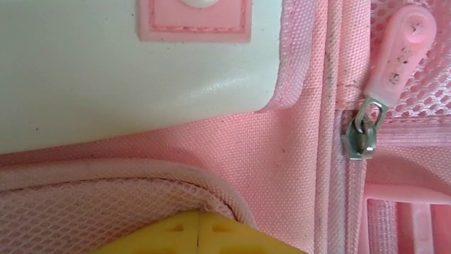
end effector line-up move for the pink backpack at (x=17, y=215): left 4.1 centimeters / up 1.9 centimeters
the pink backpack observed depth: 7.2 centimeters
